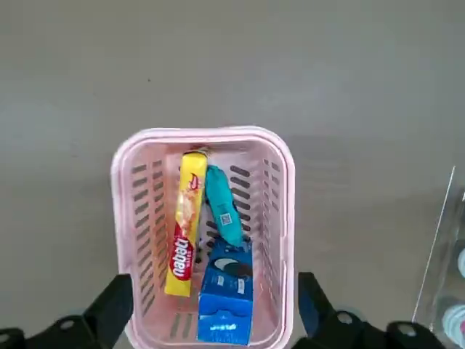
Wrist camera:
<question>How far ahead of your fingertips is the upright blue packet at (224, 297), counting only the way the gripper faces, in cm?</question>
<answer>About 13.2 cm</answer>
